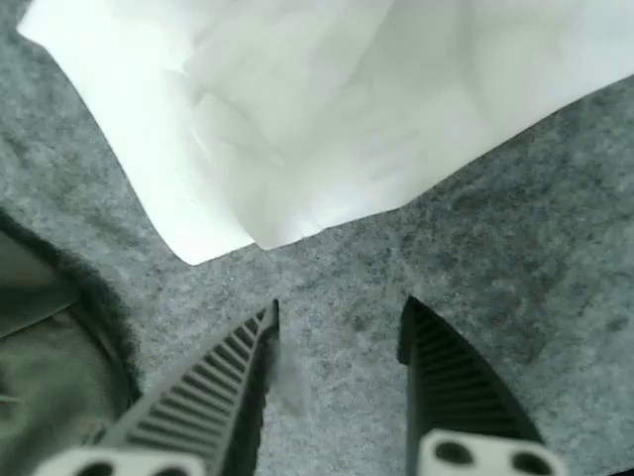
Q1. How far into the scene is point (161, 264), counting from the camera? Give it in metres. A rough figure will do.
A1. 0.16m

Q2. In three-dimensional space, how far apart are point (548, 174) and point (216, 331)? Give it in metres. A rough figure will do.
A2. 0.14m

Q3. Let me know the depth of point (329, 273). Give it in metres. A rough figure will do.
A3. 0.17m

Q4. Please report the distance between the lens and point (548, 174). Give it in metres. A rough figure will do.
A4. 0.16m

